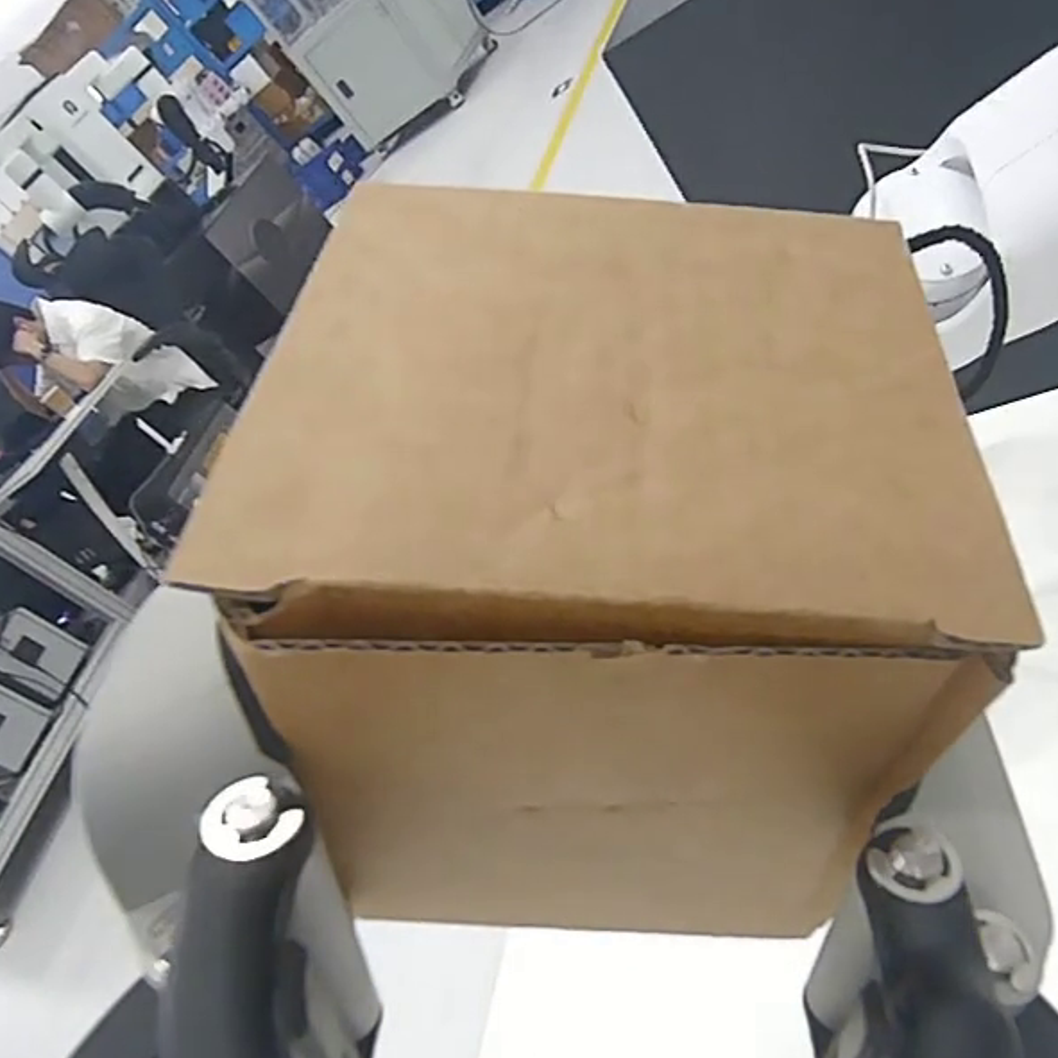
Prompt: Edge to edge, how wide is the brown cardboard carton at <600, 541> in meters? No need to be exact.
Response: 0.08

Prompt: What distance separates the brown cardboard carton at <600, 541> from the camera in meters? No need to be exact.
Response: 0.08

